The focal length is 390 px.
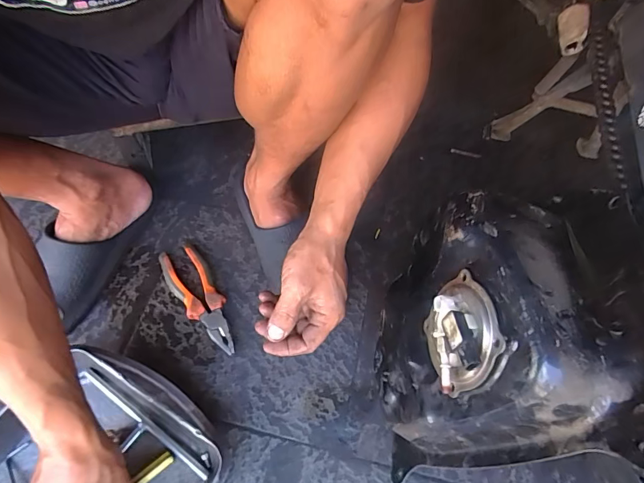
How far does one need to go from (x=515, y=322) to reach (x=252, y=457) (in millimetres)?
345

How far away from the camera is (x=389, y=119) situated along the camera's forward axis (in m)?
0.404

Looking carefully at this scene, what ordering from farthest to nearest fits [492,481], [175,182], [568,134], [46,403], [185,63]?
1. [568,134]
2. [175,182]
3. [492,481]
4. [185,63]
5. [46,403]

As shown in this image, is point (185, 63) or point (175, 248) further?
point (175, 248)

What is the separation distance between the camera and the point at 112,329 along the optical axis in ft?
1.717

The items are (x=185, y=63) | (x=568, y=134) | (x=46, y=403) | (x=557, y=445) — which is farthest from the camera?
(x=568, y=134)

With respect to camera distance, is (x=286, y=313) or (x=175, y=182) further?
(x=175, y=182)

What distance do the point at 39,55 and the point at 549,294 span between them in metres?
0.514

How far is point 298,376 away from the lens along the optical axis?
51.2 cm

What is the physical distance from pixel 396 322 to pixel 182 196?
40.5 cm

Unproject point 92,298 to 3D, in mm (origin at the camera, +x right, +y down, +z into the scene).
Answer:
(-309, 77, 532)

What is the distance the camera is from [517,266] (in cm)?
30.2

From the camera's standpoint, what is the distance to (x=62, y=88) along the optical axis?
16.26 inches

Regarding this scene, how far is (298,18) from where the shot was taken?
27.4 centimetres

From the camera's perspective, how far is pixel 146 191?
57.6cm

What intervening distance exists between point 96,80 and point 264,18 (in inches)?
9.96

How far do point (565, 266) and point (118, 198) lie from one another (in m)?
0.525

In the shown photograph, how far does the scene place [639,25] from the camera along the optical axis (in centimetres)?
38.2

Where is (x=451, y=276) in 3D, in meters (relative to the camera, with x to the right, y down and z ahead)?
(0.118, 0.031, 0.359)

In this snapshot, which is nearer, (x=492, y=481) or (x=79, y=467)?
(x=79, y=467)

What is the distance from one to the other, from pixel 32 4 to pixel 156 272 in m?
0.362

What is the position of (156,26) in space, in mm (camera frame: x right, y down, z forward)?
(-138, -180, 330)

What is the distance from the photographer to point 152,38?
35.5 cm
